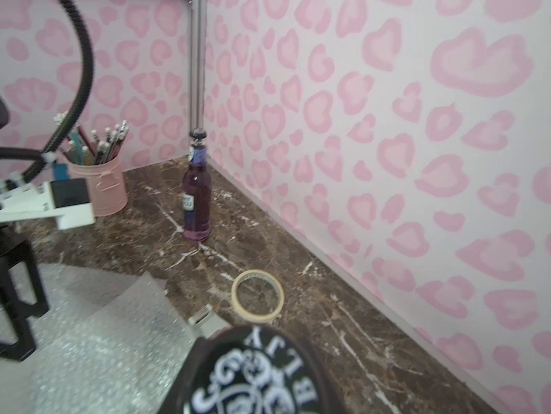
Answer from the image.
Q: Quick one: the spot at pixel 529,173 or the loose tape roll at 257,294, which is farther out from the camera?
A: loose tape roll at 257,294
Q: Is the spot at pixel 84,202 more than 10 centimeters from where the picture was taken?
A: Yes
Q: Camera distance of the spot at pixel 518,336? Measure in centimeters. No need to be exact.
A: 40
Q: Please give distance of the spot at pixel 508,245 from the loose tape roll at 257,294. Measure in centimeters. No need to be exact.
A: 36
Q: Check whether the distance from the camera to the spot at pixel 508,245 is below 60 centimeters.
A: Yes
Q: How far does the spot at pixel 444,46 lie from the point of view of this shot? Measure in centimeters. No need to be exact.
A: 36
